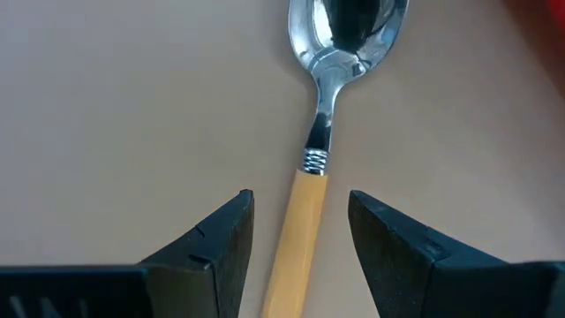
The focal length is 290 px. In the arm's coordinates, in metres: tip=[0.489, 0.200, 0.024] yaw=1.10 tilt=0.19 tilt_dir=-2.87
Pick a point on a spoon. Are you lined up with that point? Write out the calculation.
Spoon: pixel (304, 220)
Spot straight below the gripper: (310, 197)
Gap right in the picture ≈ -0.003 m
Gap up in the picture ≈ -0.010 m
Picture right, in the arm's axes = (cos(yaw), sin(yaw)) = (cos(1.10), sin(1.10)) = (0.454, 0.891)
Picture up, in the arm's axes = (-sin(yaw), cos(yaw)) = (-0.891, 0.454)
Move = gap right × picture right + gap up × picture up = -0.003 × (0.454, 0.891) + (-0.010) × (-0.891, 0.454) = (0.008, -0.007) m
Target = tip + move = (0.489, 0.200) + (0.008, -0.007) = (0.497, 0.193) m
Length of the move = √(0.008² + (-0.007)²) = 0.011 m
Lined up (within 0.02 m)? 0.011 < 0.02, so yes
